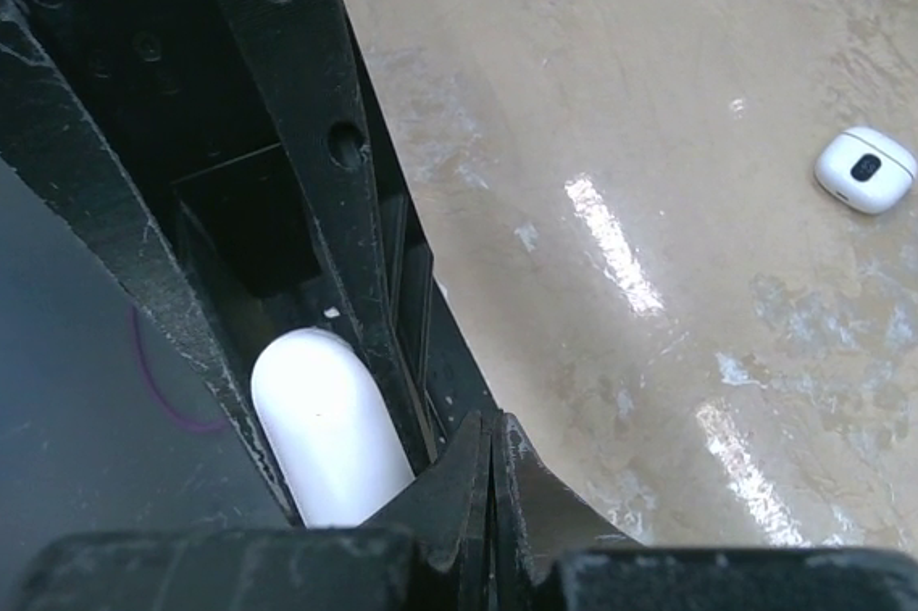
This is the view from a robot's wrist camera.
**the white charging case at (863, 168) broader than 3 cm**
Yes.

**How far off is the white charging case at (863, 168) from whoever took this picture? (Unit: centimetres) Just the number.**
37.9

